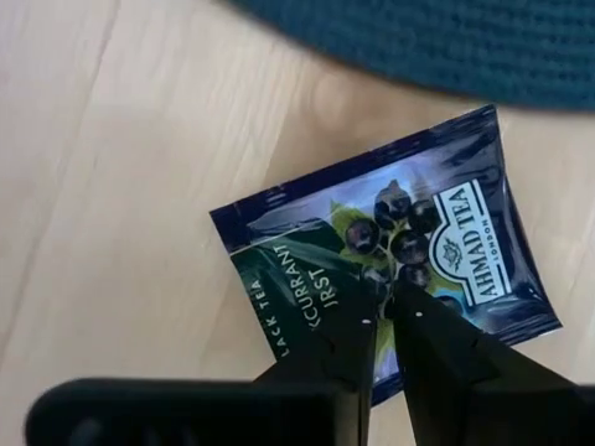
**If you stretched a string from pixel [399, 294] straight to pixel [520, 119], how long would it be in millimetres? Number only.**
58

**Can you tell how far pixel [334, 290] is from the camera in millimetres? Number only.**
98

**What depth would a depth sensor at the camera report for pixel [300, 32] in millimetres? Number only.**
98

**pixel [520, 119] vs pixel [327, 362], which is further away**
pixel [520, 119]

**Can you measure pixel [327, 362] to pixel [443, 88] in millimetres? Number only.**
76

